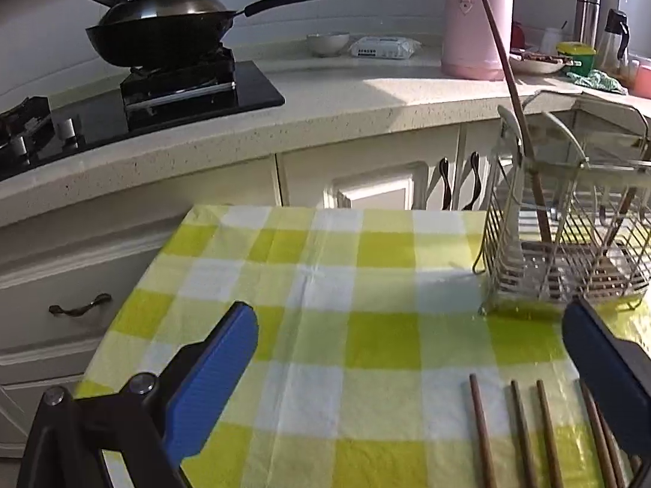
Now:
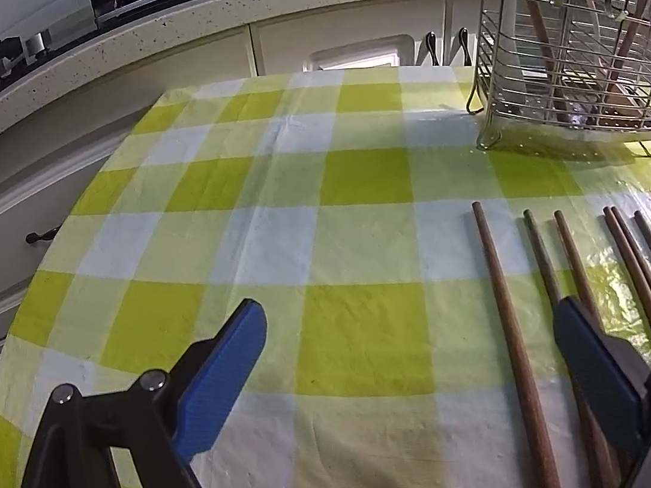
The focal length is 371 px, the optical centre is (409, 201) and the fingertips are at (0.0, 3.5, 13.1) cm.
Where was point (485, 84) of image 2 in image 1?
[490, 251]
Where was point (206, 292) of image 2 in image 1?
[253, 435]
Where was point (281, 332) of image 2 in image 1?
[317, 473]
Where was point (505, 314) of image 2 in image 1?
[486, 467]
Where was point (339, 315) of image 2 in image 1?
[361, 463]
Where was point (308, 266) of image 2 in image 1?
[337, 422]
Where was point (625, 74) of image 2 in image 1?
[620, 235]
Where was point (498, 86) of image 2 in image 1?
[500, 261]
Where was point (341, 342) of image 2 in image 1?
[362, 483]
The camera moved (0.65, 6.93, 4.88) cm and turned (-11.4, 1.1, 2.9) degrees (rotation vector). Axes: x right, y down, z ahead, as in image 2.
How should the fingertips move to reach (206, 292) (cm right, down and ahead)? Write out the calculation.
Same point in image 1: (253, 435)
Lens distortion: too large to triangulate
Depth ~ 16.8 cm
Right of the camera ~ -10.6 cm
Down from the camera ~ 4.7 cm
Offset = (right, down, depth) - fingertips = (-10.6, 4.7, 16.8) - (0.0, 3.5, 13.1) = (-10.6, 1.2, 3.7) cm
If I closed now, would that point be between the fingertips? no
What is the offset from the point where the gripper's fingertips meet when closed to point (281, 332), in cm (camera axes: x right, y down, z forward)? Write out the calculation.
Same point in image 1: (317, 473)
Lens distortion: too large to triangulate
Depth ~ 15.4 cm
Right of the camera ~ -5.9 cm
Down from the camera ~ 5.9 cm
Offset = (right, down, depth) - fingertips = (-5.9, 5.9, 15.4) - (0.0, 3.5, 13.1) = (-5.9, 2.4, 2.3) cm
If I closed now, would that point be between the fingertips? no
